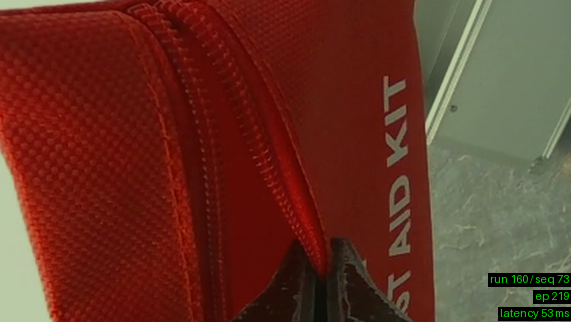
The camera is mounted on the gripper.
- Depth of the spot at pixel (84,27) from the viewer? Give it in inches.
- about 3.3 inches
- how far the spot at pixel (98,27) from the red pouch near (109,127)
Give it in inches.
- about 0.6 inches
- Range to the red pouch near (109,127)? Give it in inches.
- about 3.5 inches
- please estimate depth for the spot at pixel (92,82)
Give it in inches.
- about 3.4 inches
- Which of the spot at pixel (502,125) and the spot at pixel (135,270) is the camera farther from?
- the spot at pixel (502,125)
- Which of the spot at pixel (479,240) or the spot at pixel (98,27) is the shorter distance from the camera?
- the spot at pixel (98,27)
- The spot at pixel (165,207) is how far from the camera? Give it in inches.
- about 3.9 inches
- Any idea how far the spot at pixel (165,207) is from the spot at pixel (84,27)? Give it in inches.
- about 1.2 inches
